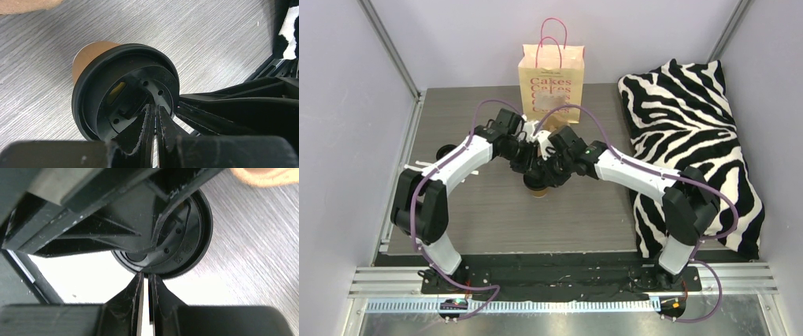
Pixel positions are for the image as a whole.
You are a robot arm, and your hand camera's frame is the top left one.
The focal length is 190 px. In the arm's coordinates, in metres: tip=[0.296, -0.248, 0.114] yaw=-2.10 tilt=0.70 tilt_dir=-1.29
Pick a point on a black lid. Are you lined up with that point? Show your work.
Black lid: at (106, 81)
Where the gripper would land if lowered vertically: (110, 70)
Offset right in the image ≈ -0.033 m
Offset up in the image ≈ 0.027 m (measured in the arm's xy plane; from this camera angle, the point appears below the landing spot)
Image right, in the arm's axes = (cos(yaw), sin(yaw)) = (cos(-2.10), sin(-2.10)) = (-0.505, -0.863)
Image up, in the arm's axes = (-sin(yaw), cos(yaw)) = (0.863, -0.505)
Move = offset right · image right + offset up · image up = -0.033 · (-0.505, -0.863) + 0.027 · (0.863, -0.505) = (0.040, 0.015) m
Target = tip + move = (0.296, -0.248) + (0.040, 0.015) = (0.336, -0.233) m
Length of the move = √(0.040² + 0.015²) = 0.043 m
Lined up (within 0.02 m)? 0.043 ≥ 0.02, so no
